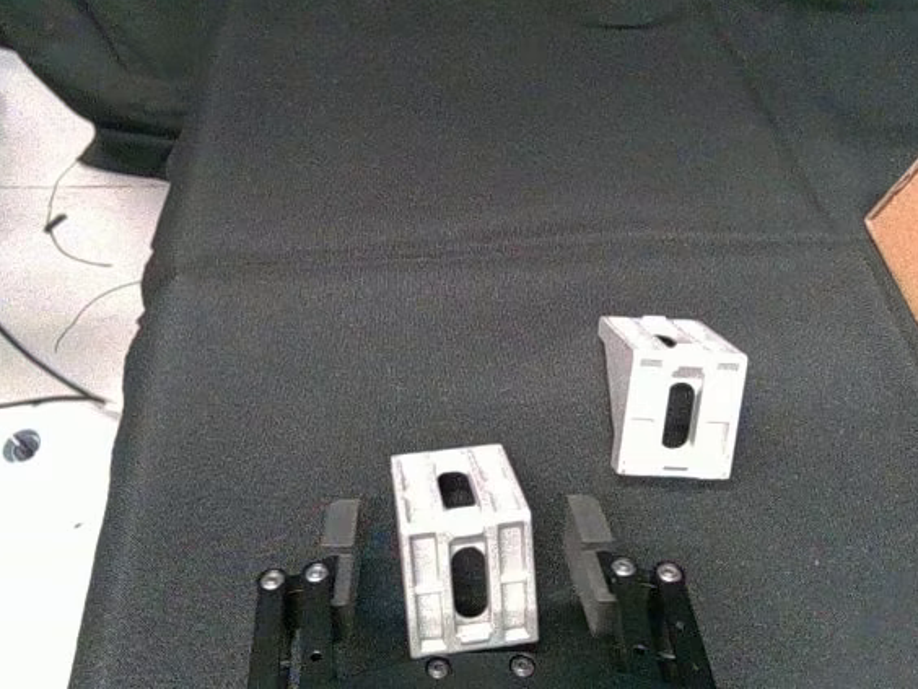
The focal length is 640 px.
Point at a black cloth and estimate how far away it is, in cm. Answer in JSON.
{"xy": [461, 147], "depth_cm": 26.7}
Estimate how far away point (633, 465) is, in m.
0.19
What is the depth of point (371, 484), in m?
0.20
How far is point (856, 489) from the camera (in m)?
0.20
